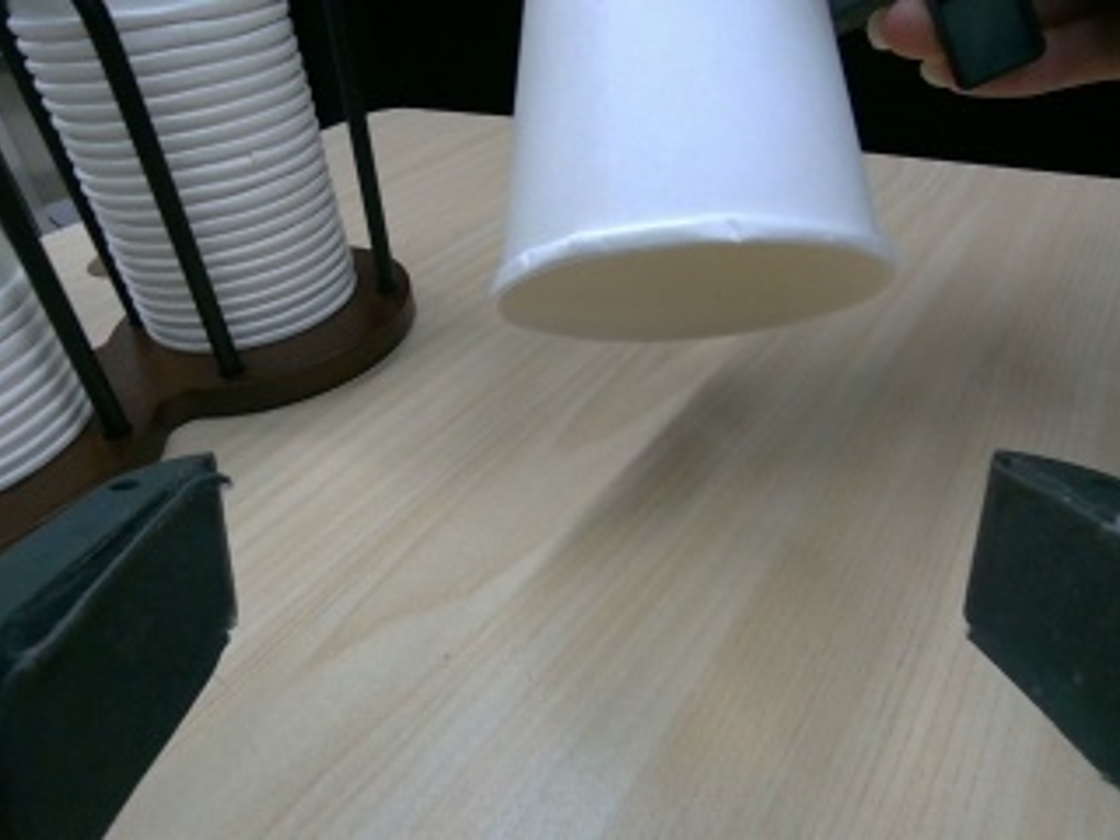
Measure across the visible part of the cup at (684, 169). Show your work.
Real span ≈ 6.4 cm
Edges: (512, 169), (862, 169)
Span in the image = 862 − 512 = 350 px
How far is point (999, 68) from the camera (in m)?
0.174
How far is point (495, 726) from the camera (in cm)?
14.5
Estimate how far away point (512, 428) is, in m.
0.221
